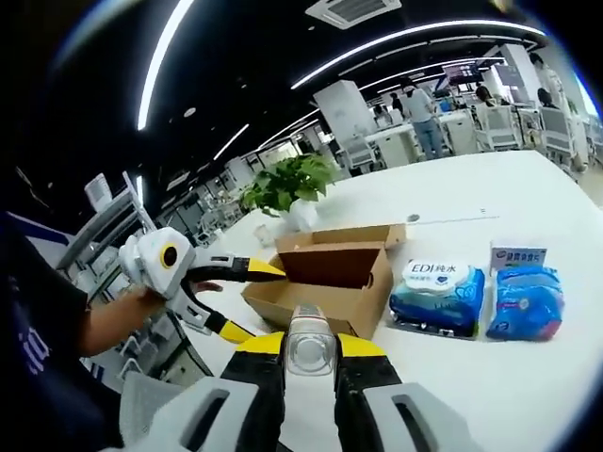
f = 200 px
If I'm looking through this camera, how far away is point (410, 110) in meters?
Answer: 1.970 m
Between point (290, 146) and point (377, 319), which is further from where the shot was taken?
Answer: point (290, 146)
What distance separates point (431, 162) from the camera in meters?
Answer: 0.822 m
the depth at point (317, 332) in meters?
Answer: 0.108 m
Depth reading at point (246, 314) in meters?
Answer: 0.507 m
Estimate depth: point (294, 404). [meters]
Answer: 0.237 m
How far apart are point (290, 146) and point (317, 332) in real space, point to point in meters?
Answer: 5.999 m
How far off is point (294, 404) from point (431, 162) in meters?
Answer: 1.088 m
